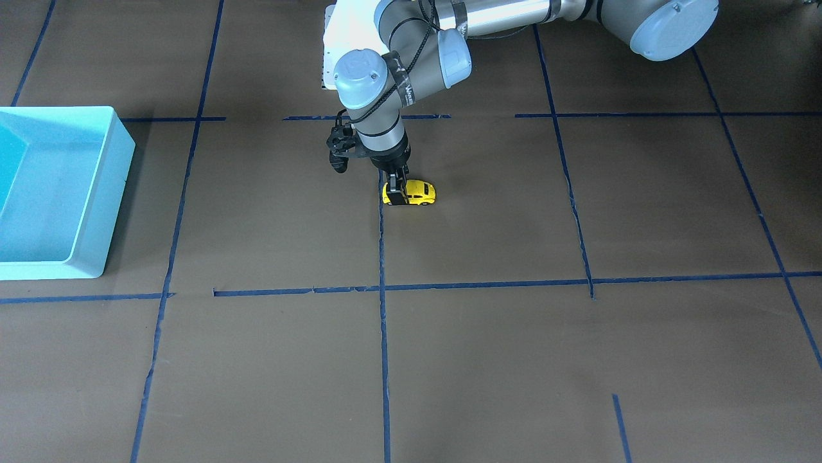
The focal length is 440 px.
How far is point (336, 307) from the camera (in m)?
0.81
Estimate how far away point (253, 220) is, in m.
0.88
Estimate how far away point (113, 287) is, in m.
0.81
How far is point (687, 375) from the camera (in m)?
0.79
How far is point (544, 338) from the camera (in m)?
0.81
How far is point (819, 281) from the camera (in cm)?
88.0
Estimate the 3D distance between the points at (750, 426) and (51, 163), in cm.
140.6
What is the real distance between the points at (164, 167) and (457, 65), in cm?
65.6
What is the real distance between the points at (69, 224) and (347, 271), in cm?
54.1
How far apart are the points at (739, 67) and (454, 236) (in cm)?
88.0
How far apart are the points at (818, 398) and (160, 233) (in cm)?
124.3
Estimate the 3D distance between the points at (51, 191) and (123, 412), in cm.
47.1
